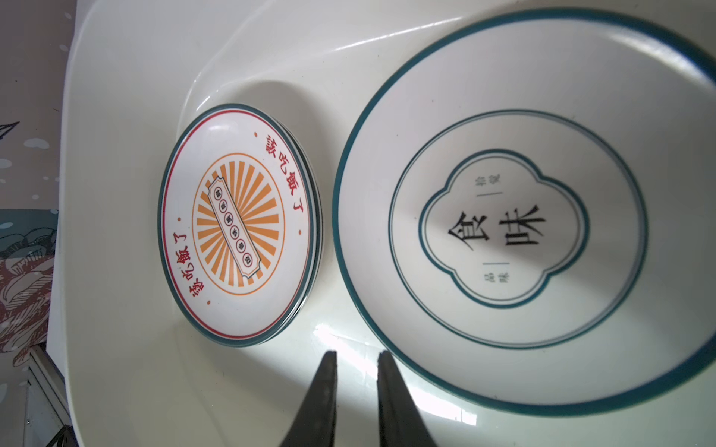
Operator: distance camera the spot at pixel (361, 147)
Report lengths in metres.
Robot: 0.156m.
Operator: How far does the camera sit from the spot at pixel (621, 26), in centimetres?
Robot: 10.3cm.
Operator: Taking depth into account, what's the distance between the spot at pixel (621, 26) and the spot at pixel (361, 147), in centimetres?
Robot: 12.3cm.
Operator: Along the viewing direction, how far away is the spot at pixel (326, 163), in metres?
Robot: 0.188m.
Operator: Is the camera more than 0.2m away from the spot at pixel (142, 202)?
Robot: Yes.
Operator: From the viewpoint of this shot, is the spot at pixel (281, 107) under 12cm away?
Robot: No.
